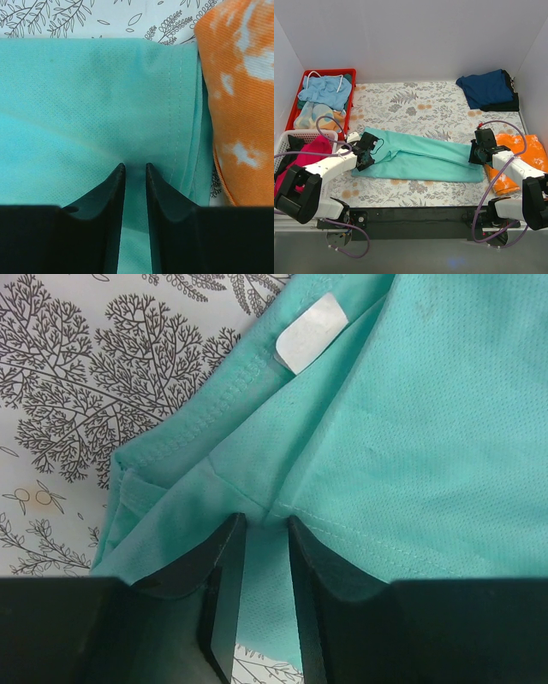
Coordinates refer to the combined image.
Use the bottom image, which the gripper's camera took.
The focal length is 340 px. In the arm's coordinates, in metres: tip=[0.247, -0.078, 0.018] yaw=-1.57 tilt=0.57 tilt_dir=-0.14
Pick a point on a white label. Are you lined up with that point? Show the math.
White label: pixel (307, 334)
Spot straight below the gripper: (263, 522)
Error right in the picture ~ 0.015 m
Error up in the picture ~ 0.077 m
Picture right, in the arm's axes = (cos(yaw), sin(yaw)) = (cos(-1.57), sin(-1.57)) = (0.001, -1.000)
Picture up, in the arm's axes = (-sin(yaw), cos(yaw)) = (1.000, 0.001)
Move = error right * picture right + error up * picture up = 0.015 * (0.001, -1.000) + 0.077 * (1.000, 0.001) = (0.077, -0.015) m
Goal = tip + move = (0.247, -0.078) + (0.077, -0.015) = (0.324, -0.093) m
Distance to move = sqrt(0.077**2 + (-0.015)**2) = 0.078 m
Lined up (within 0.02 m)? 0.078 >= 0.02, so no
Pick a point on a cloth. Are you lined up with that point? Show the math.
Cloth: pixel (411, 428)
Spot straight below the gripper: (263, 522)
Error right in the picture ~ 0.062 m
Error up in the picture ~ 0.042 m
Picture right, in the arm's axes = (cos(yaw), sin(yaw)) = (cos(-1.57), sin(-1.57)) = (0.001, -1.000)
Picture up, in the arm's axes = (-sin(yaw), cos(yaw)) = (1.000, 0.001)
Move = error right * picture right + error up * picture up = 0.062 * (0.001, -1.000) + 0.042 * (1.000, 0.001) = (0.042, -0.062) m
Goal = tip + move = (0.247, -0.078) + (0.042, -0.062) = (0.289, -0.140) m
Distance to move = sqrt(0.042**2 + (-0.062)**2) = 0.075 m
Lined up (within 0.02 m)? 0.075 >= 0.02, so no
